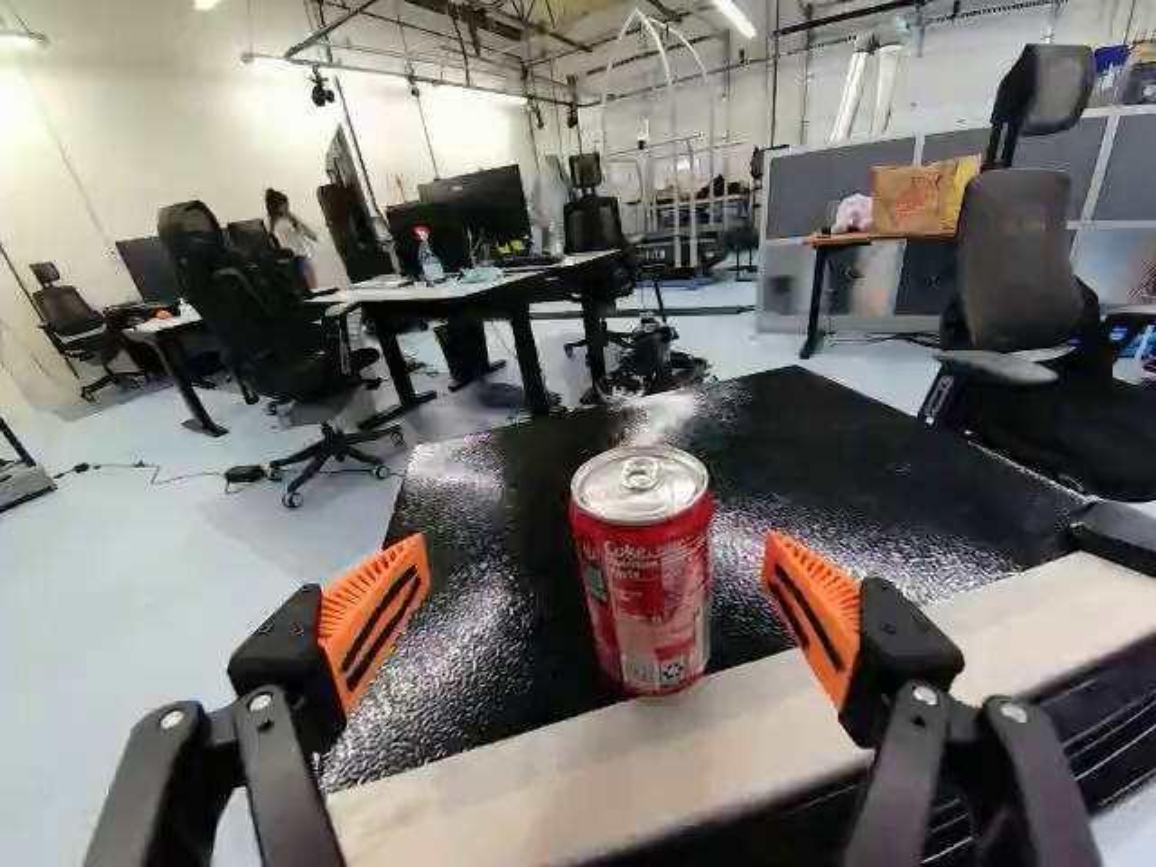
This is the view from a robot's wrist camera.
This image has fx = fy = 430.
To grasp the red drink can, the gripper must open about 5 cm.
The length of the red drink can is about 11 cm.
